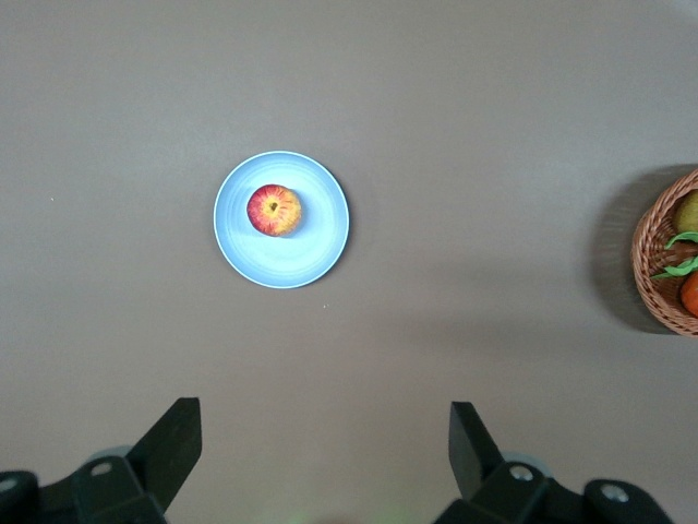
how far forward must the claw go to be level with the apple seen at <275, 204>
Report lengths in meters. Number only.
0.42

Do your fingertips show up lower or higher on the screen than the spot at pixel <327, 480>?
higher

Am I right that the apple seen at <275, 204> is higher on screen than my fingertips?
yes

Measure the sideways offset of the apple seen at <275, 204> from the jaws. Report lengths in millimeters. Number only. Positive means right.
-95

